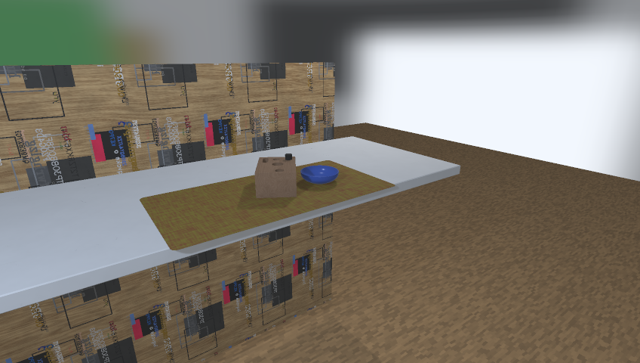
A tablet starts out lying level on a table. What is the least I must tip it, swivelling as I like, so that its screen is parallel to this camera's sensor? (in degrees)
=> 70
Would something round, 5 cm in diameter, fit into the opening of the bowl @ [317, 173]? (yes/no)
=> yes
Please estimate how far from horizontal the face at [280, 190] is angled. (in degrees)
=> 90
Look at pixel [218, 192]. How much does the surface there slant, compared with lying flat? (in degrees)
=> 0
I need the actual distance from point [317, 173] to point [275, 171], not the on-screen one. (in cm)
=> 18
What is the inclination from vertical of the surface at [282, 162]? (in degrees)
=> 83
